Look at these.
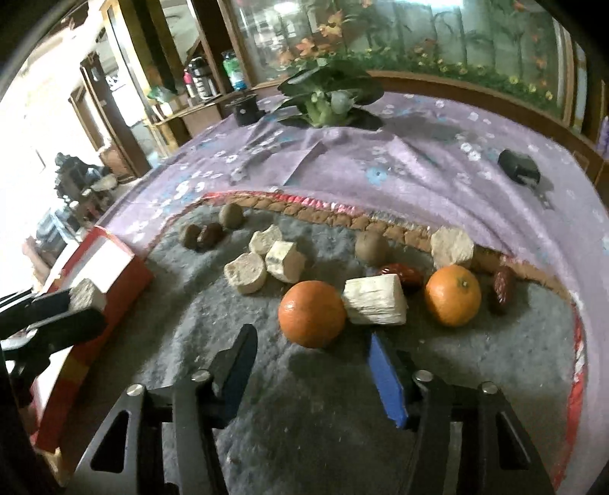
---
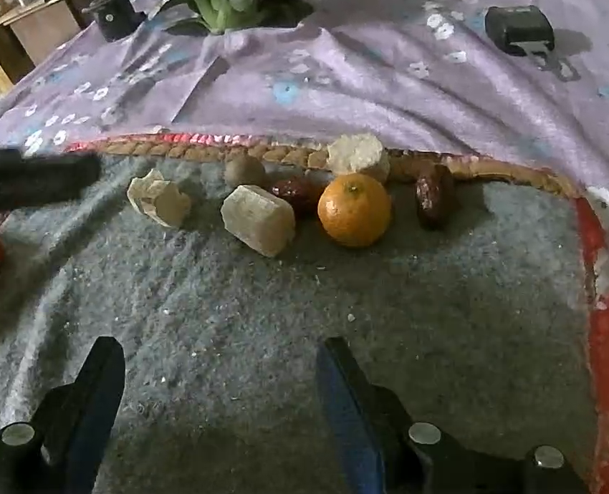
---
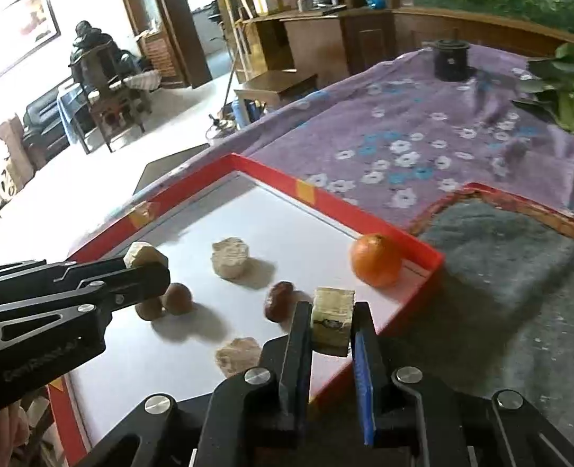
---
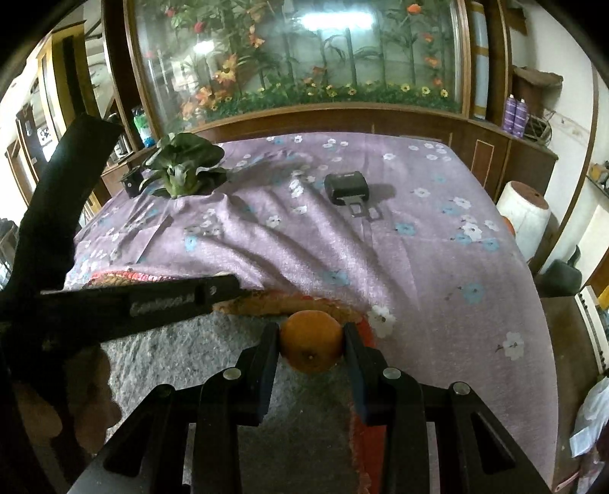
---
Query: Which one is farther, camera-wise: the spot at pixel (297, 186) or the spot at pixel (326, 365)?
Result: spot at pixel (297, 186)
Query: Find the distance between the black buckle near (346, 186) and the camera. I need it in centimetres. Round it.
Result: 26
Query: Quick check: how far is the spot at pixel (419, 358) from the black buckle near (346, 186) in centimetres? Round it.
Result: 20
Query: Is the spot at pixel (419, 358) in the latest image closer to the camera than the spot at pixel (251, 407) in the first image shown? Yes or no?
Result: no
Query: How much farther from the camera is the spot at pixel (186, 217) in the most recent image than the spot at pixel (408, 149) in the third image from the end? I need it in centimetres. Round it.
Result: 7
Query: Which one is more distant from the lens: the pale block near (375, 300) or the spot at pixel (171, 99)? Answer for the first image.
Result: spot at pixel (171, 99)
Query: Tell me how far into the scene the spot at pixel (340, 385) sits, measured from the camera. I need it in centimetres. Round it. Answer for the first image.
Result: 11
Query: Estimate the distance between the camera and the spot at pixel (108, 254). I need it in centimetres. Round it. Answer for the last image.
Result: 28
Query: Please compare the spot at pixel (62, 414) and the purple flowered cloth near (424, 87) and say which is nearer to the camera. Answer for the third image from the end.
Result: spot at pixel (62, 414)
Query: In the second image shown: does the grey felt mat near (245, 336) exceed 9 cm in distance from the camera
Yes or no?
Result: yes
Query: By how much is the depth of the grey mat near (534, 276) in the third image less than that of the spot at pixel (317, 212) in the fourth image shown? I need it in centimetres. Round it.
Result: 9
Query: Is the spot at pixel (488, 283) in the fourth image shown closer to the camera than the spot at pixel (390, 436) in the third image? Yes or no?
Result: no
